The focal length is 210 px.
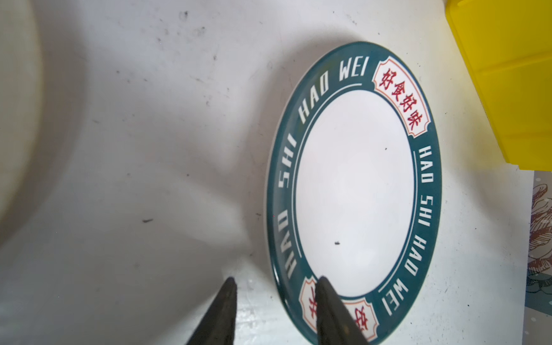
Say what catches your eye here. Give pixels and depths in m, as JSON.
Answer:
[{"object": "green-rimmed plate", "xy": [355, 183], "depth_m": 0.150}]

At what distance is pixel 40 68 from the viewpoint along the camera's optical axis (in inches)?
2.49

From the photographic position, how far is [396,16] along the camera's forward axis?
0.578 feet

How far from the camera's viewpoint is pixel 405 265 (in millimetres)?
176

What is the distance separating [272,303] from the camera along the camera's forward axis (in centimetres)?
11.8

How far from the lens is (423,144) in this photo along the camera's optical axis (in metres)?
0.182

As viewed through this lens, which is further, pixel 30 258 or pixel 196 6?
pixel 196 6

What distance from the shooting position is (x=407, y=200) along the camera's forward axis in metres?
0.191

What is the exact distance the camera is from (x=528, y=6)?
19.4cm

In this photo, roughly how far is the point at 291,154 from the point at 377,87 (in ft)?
0.299

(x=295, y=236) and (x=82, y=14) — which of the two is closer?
(x=82, y=14)

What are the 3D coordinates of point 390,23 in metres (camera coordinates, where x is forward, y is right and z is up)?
(0.171, 0.093, 0.114)

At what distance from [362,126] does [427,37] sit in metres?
0.143

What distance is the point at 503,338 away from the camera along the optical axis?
0.404 meters

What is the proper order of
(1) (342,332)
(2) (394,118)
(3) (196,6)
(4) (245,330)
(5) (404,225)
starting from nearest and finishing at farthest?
1. (1) (342,332)
2. (3) (196,6)
3. (4) (245,330)
4. (2) (394,118)
5. (5) (404,225)

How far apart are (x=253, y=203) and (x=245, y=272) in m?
0.032

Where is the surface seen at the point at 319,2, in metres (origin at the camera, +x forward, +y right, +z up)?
(0.126, 0.026, 0.096)

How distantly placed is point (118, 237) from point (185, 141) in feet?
0.134
